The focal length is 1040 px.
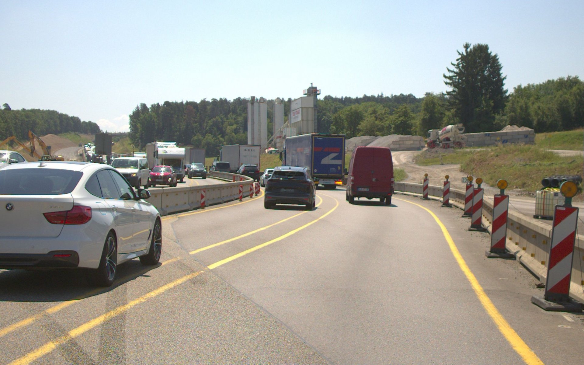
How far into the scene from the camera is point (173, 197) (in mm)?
31230

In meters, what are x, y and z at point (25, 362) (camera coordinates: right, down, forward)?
(-1.98, 1.37, 7.80)

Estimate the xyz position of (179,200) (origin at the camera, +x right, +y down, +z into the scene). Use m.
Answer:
(-3.40, 0.67, 32.12)

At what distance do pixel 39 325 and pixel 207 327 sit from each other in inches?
66.5

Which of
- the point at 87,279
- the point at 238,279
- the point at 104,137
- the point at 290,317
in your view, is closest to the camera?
the point at 290,317

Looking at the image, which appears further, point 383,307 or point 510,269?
point 510,269

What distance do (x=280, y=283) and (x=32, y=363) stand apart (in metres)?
5.87

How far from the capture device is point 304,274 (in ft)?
48.1

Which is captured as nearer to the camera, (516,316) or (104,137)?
(516,316)

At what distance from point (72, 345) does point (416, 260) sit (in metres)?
10.4

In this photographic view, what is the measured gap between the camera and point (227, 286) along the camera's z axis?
13.1 m

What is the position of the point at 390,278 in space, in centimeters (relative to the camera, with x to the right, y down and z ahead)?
(142, 140, 1476)

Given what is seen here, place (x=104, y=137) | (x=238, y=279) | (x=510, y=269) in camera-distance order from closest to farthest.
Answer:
(x=238, y=279), (x=510, y=269), (x=104, y=137)

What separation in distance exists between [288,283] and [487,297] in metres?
2.55

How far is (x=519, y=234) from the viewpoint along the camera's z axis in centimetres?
2157

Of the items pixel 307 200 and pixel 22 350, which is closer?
pixel 22 350

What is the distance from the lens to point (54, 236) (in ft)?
35.6

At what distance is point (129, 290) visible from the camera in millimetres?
12257

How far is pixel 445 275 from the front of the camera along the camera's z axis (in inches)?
618

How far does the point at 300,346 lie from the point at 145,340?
1346mm

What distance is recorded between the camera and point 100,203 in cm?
1219

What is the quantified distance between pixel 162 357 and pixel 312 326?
2.13 metres

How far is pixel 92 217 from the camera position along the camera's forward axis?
1156 cm
